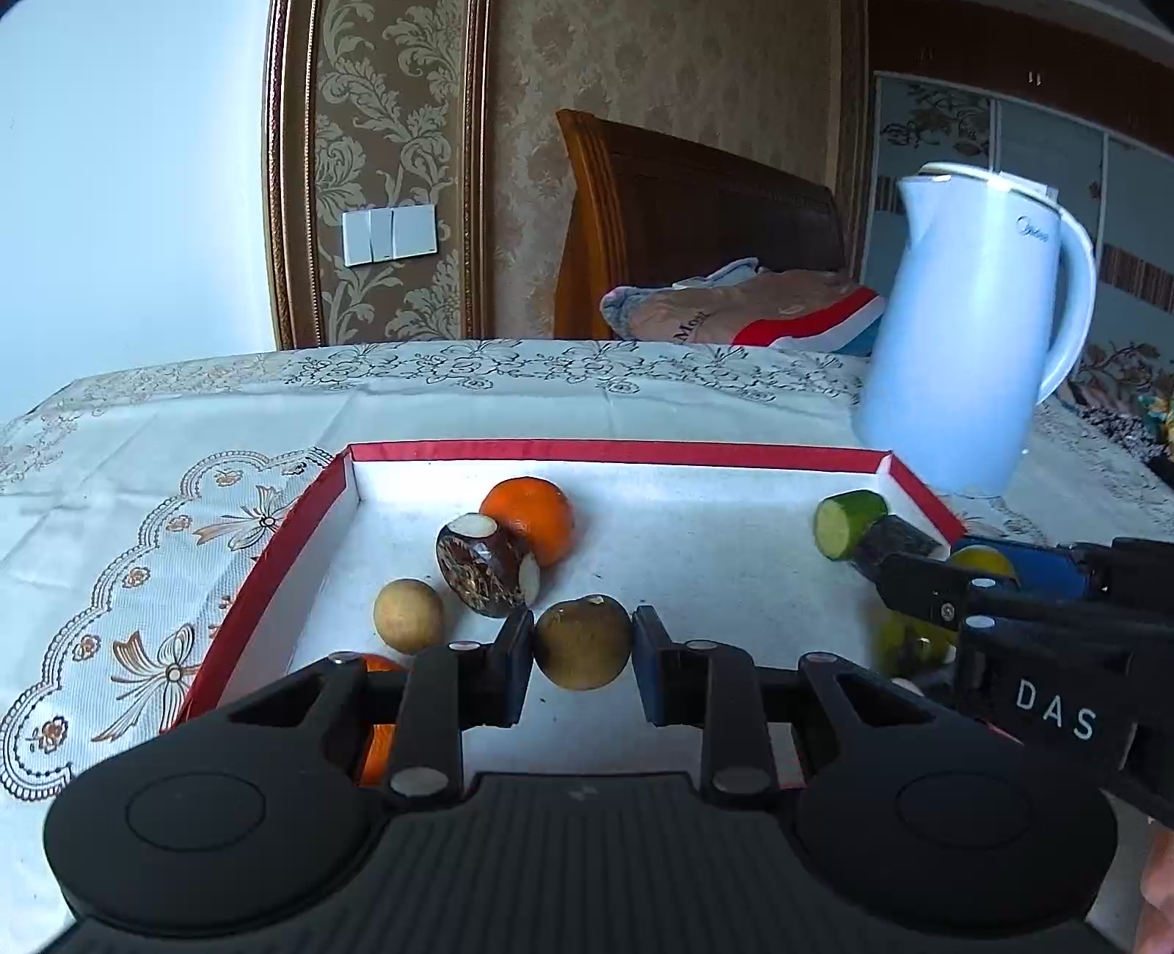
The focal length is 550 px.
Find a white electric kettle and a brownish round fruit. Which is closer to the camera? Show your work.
White electric kettle: pixel (963, 362), depth: about 30.5 cm
Brownish round fruit: pixel (580, 637), depth: about 13.5 cm
Depths: 13.5 < 30.5
Closer: brownish round fruit
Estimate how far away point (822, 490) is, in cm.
29.4
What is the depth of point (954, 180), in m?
0.263
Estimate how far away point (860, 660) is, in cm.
20.1
